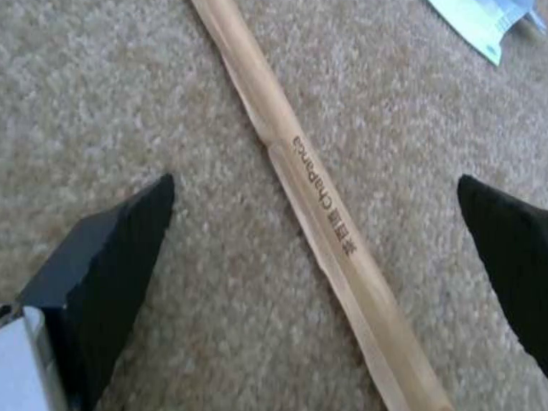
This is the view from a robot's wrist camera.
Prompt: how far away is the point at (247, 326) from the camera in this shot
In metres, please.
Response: About 0.148 m

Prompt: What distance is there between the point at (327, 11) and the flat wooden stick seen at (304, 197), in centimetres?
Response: About 12.7 cm

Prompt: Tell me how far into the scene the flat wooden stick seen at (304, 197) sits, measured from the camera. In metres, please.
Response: About 0.165 m

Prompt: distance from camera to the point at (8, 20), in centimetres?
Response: About 16.6 cm

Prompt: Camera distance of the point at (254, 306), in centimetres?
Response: About 15.2 cm

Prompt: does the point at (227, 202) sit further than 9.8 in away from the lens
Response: Nope

